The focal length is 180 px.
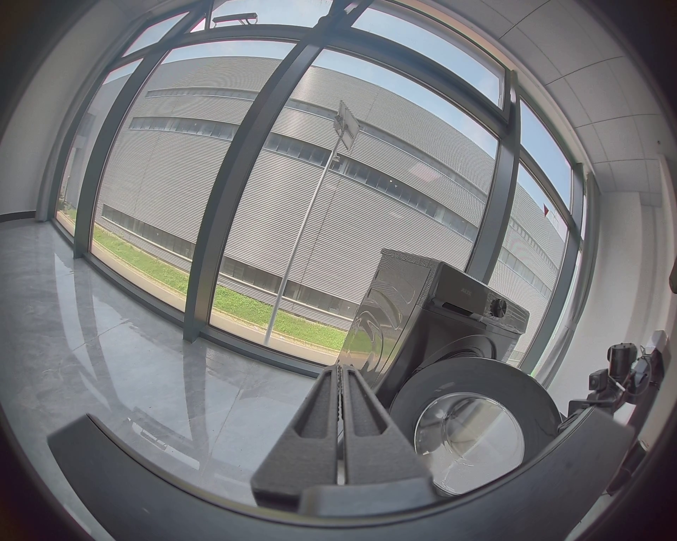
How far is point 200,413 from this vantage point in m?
0.501

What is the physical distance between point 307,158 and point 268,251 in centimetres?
53.7

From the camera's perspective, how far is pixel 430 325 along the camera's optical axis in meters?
0.431

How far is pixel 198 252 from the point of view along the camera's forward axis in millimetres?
744

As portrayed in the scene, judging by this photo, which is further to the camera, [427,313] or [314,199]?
[314,199]

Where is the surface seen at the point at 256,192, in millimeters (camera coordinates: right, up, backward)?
(-422, 409, -881)

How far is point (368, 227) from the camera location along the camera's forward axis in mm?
955

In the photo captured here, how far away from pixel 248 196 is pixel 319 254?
1.623 ft

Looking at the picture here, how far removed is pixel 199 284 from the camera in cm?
77.8

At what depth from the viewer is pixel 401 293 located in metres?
0.529

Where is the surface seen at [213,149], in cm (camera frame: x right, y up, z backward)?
(-69.2, 67.9, -79.6)

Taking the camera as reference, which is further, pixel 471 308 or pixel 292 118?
pixel 292 118

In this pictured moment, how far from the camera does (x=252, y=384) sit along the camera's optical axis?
775 mm

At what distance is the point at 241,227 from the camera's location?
901 millimetres

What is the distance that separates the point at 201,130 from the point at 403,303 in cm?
138.4

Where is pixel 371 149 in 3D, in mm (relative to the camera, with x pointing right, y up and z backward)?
(189, 662, -893)

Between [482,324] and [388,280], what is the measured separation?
0.345m

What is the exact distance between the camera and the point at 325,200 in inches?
36.17

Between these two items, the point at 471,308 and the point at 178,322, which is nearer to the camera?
the point at 471,308

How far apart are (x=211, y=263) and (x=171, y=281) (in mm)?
408

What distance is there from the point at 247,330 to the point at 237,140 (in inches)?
39.71
